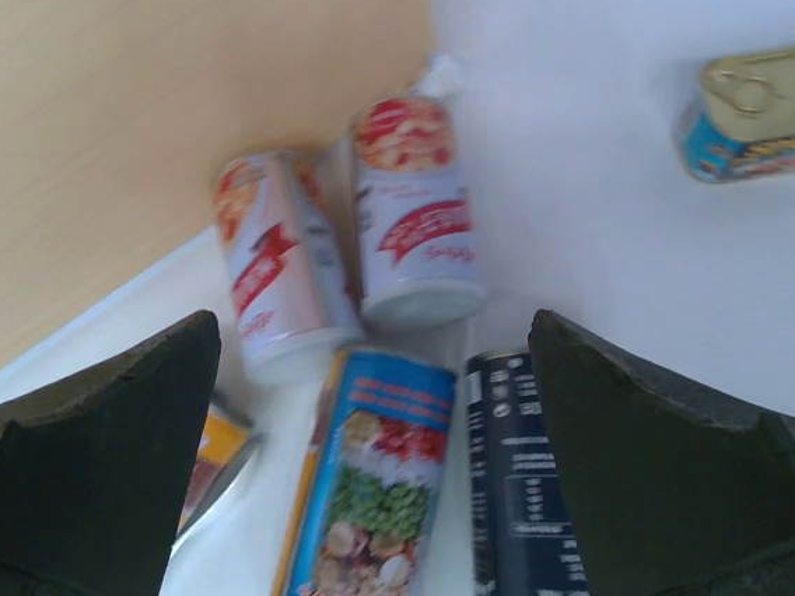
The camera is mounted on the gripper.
If the gripper were lined up over the blue can at (361, 536) but meant to reach the dark can at (525, 543), which way should it shift in the image, right or left?

right

Which way should the gripper drift, left or right, to bump into the dark can at (525, 543)?

right

